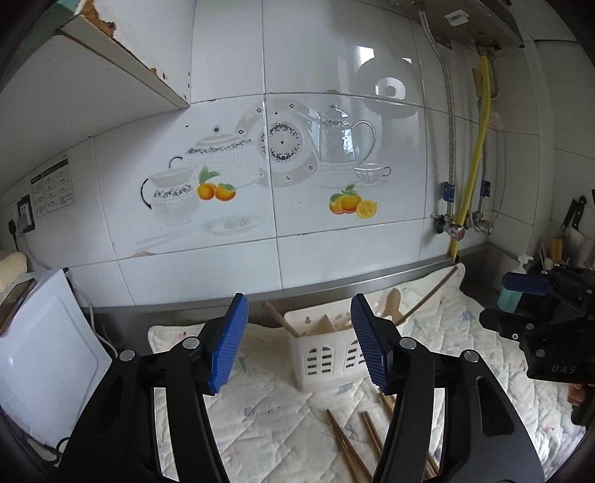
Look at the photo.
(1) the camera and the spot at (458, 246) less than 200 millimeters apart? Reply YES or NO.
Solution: NO.
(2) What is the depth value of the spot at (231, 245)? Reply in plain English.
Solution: Depth: 393 millimeters.
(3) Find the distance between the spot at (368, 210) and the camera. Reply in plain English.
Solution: Its depth is about 428 millimeters.
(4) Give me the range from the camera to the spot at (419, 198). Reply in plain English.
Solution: 446 millimeters.
